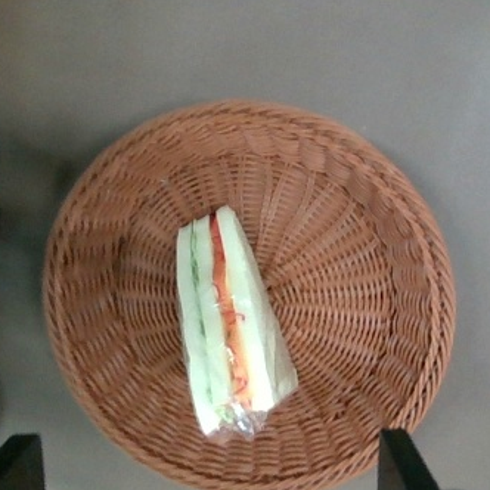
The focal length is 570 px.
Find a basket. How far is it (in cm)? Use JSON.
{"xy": [359, 332], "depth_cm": 43.7}
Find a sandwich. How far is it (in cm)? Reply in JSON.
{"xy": [226, 326], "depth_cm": 36.2}
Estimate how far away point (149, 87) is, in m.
0.424
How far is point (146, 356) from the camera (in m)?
0.463
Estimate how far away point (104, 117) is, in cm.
43.2
